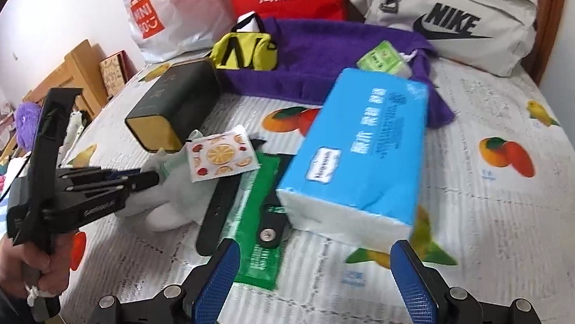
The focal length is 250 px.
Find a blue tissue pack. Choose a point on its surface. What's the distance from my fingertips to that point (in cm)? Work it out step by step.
Where the fingertips would meet: at (317, 245), depth ≈ 12.9 cm
Blue tissue pack: at (349, 186), depth ≈ 14.7 cm
Forward = object depth - fingertip depth = 14.7 - 12.9 = 1.8 cm
Right of the fingertips ≈ 1.9 cm
Down from the fingertips ≈ -3.1 cm
Distance = √(forward² + right² + down²) = √(1.8² + 1.9² + (-3.1)²) = 4.1 cm
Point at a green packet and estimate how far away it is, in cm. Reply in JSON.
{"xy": [260, 264], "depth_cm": 17.2}
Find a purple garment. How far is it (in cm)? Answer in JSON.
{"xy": [313, 49], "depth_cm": 37.8}
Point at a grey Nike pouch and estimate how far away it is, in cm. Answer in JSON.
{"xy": [480, 24], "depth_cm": 27.7}
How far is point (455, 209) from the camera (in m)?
0.190
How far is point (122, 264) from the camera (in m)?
0.178
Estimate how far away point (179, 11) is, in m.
0.339
